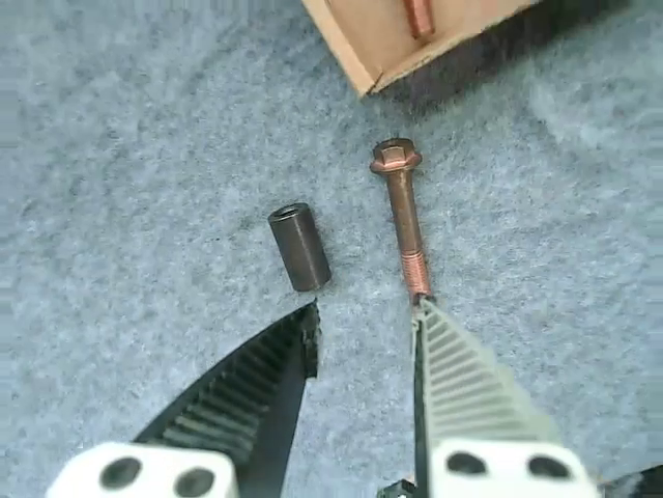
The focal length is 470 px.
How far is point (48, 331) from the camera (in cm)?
23.0
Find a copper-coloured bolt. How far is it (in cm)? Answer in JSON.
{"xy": [401, 218], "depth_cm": 18.6}
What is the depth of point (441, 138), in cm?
18.2
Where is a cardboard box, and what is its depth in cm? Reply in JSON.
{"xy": [357, 57], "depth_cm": 14.1}
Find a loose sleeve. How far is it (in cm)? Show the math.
Position in the image: (299, 246)
Opposite edges: (285, 205), (316, 289)
Apparent size = √((316 - 285)² + (289 - 205)²) = 90 px
True size ≈ 3.7 cm
Distance = focal length × true size / apparent size = 470 × 3.7 / 90 = 19.3 cm
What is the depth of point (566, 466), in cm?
7.3
